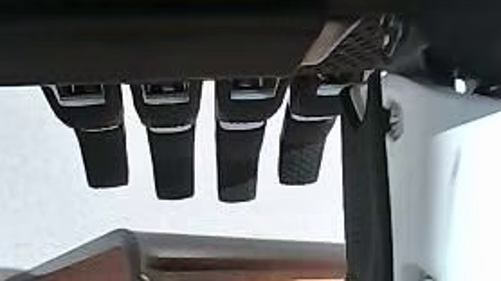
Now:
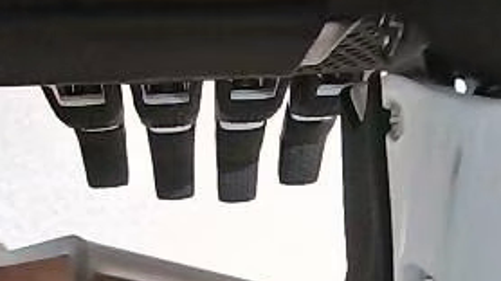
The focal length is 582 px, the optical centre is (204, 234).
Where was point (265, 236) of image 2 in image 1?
[285, 199]
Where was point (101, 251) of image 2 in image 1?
[149, 237]
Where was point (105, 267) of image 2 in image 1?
[155, 250]
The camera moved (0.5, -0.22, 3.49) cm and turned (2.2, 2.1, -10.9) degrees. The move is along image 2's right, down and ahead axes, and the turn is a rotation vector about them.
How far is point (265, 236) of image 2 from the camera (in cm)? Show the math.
Match in image 1: (285, 199)
Lens distortion: small
Corrected for the turn = (285, 199) rotated by (-2.2, -2.1, 10.9) degrees = (266, 235)
Parallax in x = 266 − 265 = 1 px, too small to triangulate
Depth ≈ 80.9 cm
